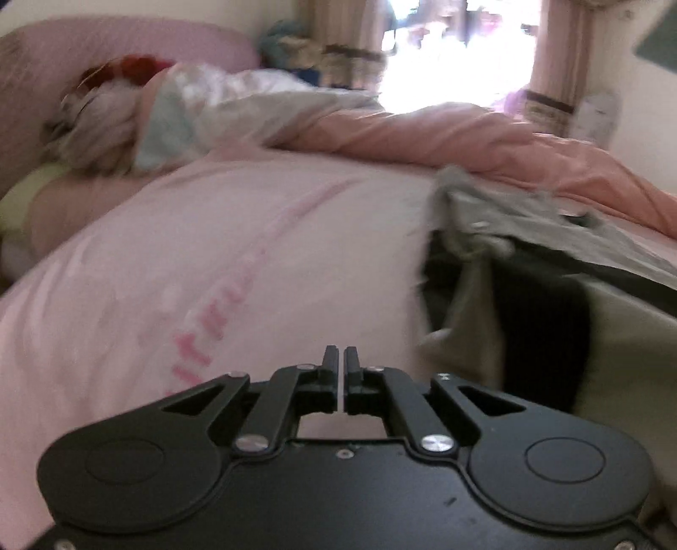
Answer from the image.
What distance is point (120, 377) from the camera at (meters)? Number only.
0.181
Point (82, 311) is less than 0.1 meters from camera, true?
no
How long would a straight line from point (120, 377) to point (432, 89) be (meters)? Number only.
3.034
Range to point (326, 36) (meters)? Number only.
1.753
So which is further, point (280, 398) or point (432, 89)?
point (432, 89)
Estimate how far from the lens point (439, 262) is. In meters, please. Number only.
0.283
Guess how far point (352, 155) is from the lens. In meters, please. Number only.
0.710
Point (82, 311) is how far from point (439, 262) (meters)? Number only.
0.340
